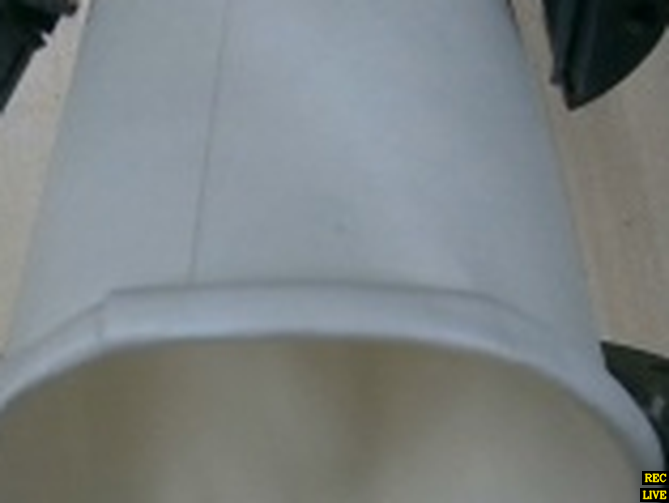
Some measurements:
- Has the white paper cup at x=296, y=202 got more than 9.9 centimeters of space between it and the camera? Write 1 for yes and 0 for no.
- 0
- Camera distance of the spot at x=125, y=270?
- 6.4 centimeters
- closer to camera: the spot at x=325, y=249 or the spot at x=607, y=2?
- the spot at x=325, y=249
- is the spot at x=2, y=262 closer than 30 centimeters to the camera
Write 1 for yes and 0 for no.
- 1
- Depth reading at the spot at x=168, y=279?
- 6.2 centimeters
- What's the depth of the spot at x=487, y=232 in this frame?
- 6.8 centimeters
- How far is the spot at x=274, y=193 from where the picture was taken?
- 6.5 centimeters
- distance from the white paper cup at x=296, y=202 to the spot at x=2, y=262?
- 14.9 centimeters
